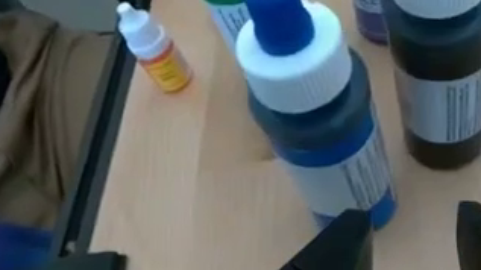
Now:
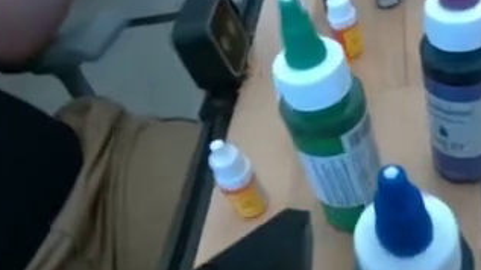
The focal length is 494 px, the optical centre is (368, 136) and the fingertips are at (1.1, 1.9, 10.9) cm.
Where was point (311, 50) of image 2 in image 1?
out of view
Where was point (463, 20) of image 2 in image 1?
out of view
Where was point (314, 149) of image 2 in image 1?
out of view
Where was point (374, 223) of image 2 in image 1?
[251, 23]
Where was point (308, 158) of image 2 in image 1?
[216, 9]
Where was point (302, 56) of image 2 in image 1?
out of view
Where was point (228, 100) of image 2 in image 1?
out of view
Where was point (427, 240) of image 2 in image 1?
[307, 37]
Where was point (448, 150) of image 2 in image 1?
[368, 7]
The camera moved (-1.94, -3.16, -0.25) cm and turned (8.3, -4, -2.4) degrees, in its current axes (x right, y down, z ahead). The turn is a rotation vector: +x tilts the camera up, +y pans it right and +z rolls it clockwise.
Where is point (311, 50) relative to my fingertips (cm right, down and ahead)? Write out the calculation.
Match in image 1: out of view, so can't triangulate
Depth by eye ≈ 17.2 cm
Right of the camera = (x − centre x) × depth / focal length = (311 − 368) × 17.2 / 494 = -2.0 cm
Down from the camera = (y − centre y) × depth / focal length = (50 − 136) × 17.2 / 494 = -3.0 cm
Offset = (right, down, depth) − fingertips = (-2.0, -3.0, 17.2) − (1.1, 1.9, 10.9) = (-3.1, -4.9, 6.3) cm
If I closed now, would that point be between the fingertips? no
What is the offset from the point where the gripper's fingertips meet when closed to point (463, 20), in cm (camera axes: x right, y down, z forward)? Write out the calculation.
Match in image 1: out of view, so can't triangulate
Depth by eye ≈ 18.0 cm
Right of the camera = (x − centre x) × depth / focal length = (463 − 368) × 18.0 / 494 = 3.5 cm
Down from the camera = (y − centre y) × depth / focal length = (20 − 136) × 18.0 / 494 = -4.2 cm
Offset = (right, down, depth) − fingertips = (3.5, -4.2, 18.0) − (1.1, 1.9, 10.9) = (2.4, -6.1, 7.1) cm
If I closed now, would that point be between the fingertips? no
